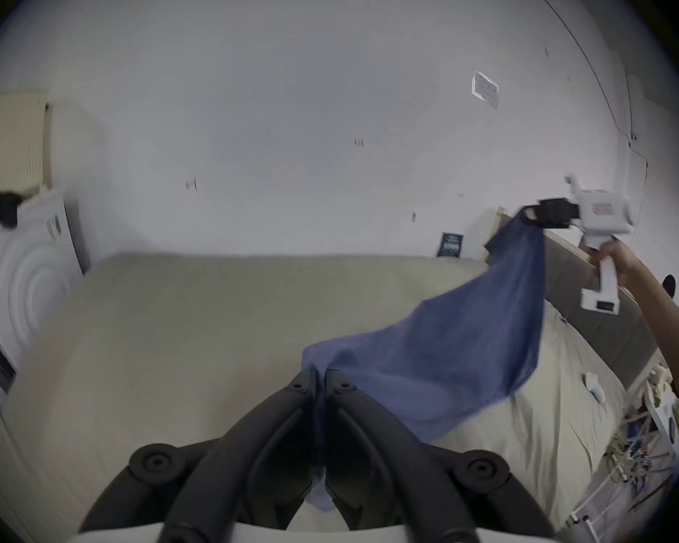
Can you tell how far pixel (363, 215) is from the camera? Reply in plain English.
In this image, the depth of pixel (363, 215) is roughly 96.2 cm.
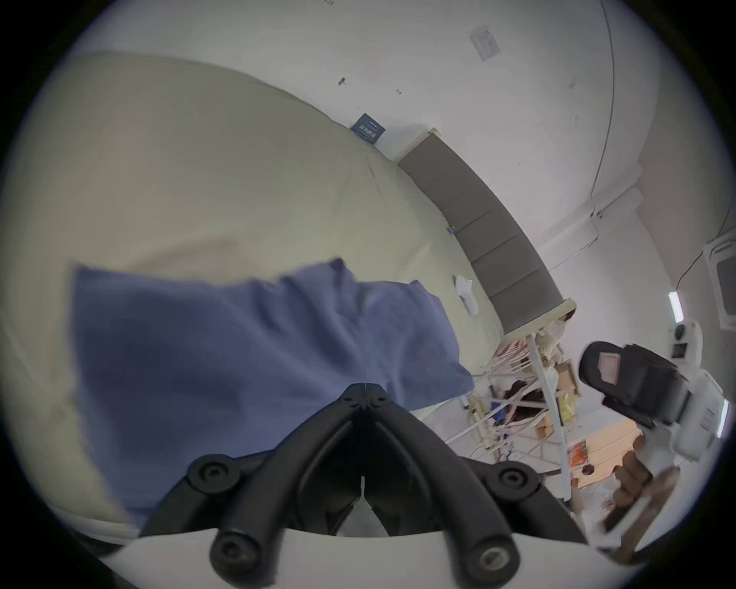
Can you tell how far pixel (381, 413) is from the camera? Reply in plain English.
In this image, the depth of pixel (381, 413) is roughly 7.9 cm.
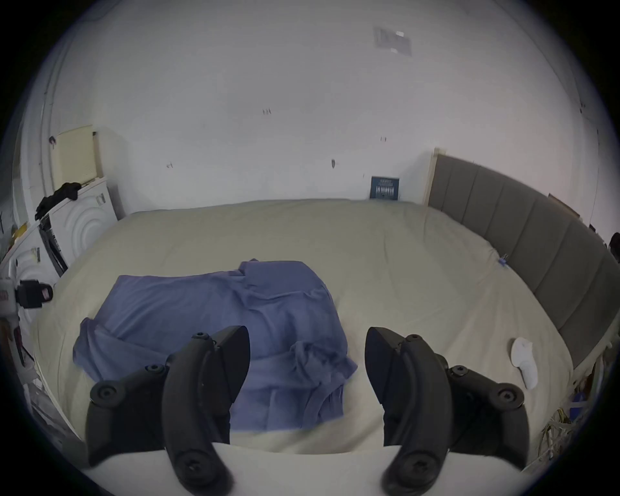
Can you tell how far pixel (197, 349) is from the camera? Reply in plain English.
In this image, the depth of pixel (197, 349) is roughly 6.4 cm.
